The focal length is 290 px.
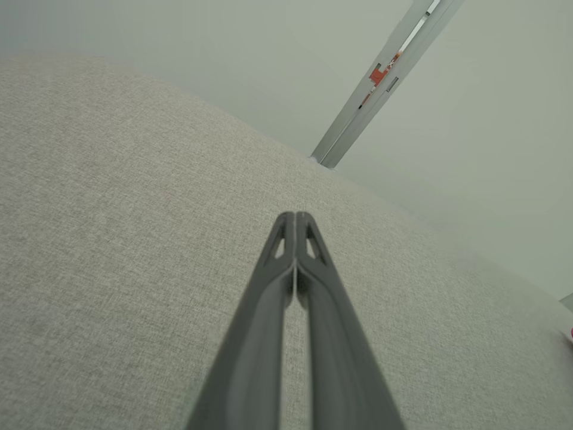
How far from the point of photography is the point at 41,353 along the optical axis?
0.14 m

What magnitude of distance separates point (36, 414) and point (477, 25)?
0.80 m

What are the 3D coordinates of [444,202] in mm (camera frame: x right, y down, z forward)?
(438, -34, 800)

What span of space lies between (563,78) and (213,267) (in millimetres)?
820

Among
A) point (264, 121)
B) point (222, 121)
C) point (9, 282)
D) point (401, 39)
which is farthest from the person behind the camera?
point (264, 121)

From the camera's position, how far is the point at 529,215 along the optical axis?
79.7 centimetres

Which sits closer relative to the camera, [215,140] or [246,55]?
[215,140]

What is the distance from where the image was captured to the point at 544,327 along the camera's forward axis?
0.43 metres

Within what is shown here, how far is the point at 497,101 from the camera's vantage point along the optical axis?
63.4 centimetres

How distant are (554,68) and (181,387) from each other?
855 mm

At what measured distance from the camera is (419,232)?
444 millimetres

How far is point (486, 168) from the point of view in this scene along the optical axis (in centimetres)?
72.9

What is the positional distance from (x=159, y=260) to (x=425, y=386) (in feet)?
0.74

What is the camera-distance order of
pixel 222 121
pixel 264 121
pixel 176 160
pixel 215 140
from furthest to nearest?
pixel 264 121 → pixel 222 121 → pixel 215 140 → pixel 176 160

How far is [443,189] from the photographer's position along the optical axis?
30.54 inches

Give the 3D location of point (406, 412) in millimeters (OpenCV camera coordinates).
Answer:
(86, 142, 209)

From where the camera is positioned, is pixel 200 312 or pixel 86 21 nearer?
pixel 200 312

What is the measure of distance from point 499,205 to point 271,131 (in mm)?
654

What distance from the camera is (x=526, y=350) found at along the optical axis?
34.6cm

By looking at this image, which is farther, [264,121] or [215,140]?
[264,121]

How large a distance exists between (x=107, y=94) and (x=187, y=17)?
0.41m

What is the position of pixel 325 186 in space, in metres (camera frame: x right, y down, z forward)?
(0.052, -0.038, 0.384)

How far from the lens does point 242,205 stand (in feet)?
0.88
